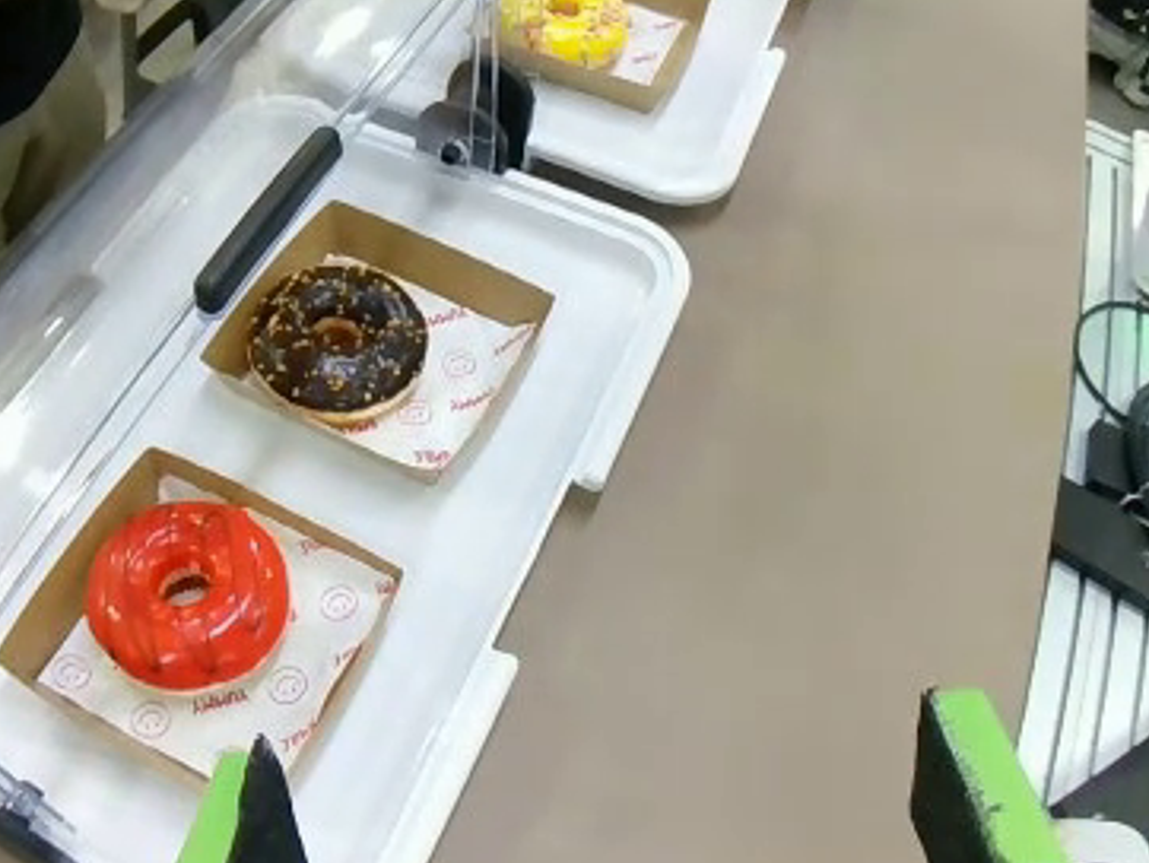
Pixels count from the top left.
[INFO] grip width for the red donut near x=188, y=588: 3.5 in.
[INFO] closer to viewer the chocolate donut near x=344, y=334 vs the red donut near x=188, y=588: The red donut.
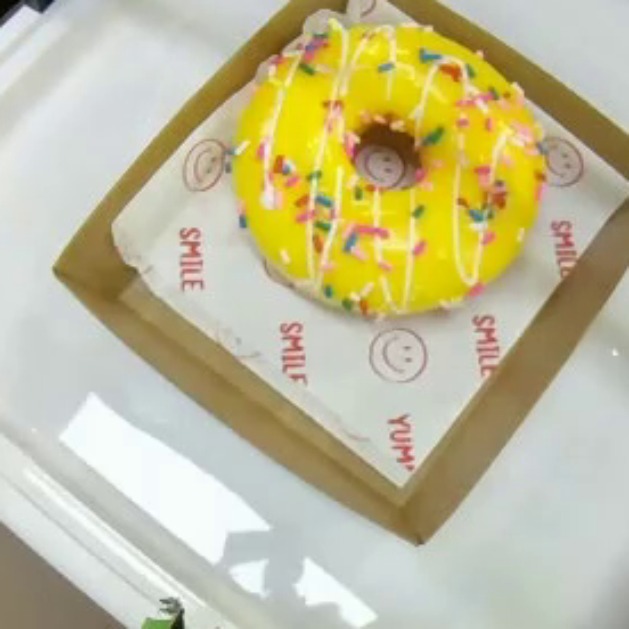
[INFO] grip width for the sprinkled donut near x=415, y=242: 3.5 in.
